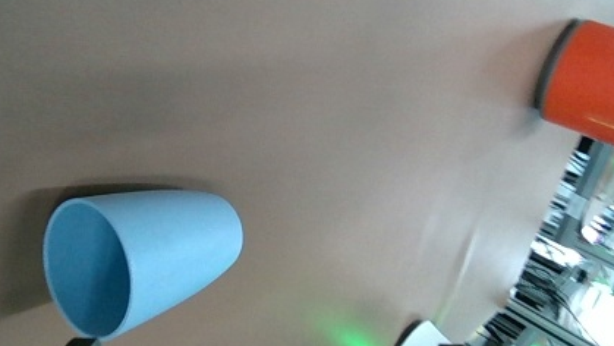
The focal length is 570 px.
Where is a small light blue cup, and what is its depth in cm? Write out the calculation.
Position in the image: (116, 285)
Edges: (50, 290), (223, 199)
Apparent span = sqrt((223 - 50)**2 + (290 - 199)**2) = 195 px
Real span ~ 11.9 cm
Distance = focal length * real span / apparent span = 570 * 11.9 / 195 = 34.8 cm
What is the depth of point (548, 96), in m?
0.967
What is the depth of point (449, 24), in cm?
62.0
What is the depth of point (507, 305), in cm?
161.4
